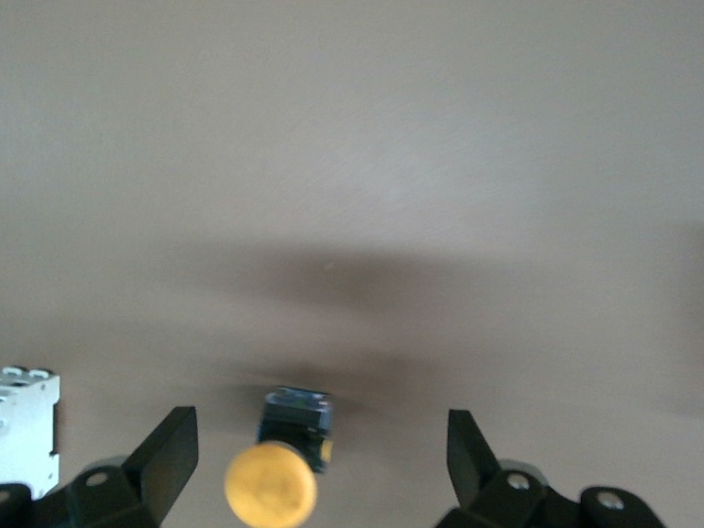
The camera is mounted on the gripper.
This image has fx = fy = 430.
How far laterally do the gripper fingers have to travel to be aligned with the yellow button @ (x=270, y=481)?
2.5 centimetres left
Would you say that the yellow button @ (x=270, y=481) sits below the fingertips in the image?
yes
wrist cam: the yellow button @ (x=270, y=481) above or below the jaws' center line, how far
3.2 centimetres down
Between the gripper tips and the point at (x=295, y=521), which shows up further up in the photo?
the gripper tips
